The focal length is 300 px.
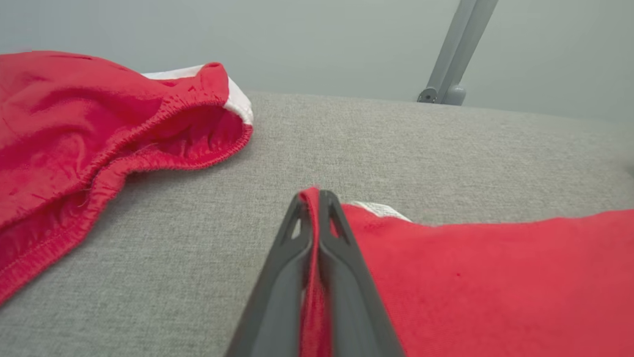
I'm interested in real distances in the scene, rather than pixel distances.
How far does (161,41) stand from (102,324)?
0.480m

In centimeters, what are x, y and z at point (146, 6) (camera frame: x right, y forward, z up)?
(-25.1, 42.9, 25.4)

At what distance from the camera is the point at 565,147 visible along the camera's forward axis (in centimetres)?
23.6

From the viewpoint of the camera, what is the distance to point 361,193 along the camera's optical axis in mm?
178

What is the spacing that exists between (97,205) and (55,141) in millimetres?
60

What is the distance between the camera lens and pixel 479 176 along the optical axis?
0.202 metres

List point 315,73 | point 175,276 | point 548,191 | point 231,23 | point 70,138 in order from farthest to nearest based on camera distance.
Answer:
1. point 315,73
2. point 231,23
3. point 548,191
4. point 70,138
5. point 175,276

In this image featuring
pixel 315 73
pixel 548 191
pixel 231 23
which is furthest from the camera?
pixel 315 73

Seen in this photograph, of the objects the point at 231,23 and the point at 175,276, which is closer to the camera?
the point at 175,276

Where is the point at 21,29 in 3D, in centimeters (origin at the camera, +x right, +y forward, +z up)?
(-45.9, 42.9, 23.3)

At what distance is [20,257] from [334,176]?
6.31 inches

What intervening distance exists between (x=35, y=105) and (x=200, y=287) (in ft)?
0.447

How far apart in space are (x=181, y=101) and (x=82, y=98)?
0.058m

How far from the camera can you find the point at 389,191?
0.181 meters

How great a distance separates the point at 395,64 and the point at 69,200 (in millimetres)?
534

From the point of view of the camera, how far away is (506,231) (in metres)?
0.156

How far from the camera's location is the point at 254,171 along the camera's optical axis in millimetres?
181

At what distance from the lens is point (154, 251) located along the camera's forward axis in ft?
0.449

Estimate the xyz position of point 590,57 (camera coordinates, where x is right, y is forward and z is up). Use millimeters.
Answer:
(498, 544, 220)

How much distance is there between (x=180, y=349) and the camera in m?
0.111

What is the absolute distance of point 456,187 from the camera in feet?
0.625

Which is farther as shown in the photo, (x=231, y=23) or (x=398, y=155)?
(x=231, y=23)

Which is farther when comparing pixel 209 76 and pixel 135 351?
pixel 209 76
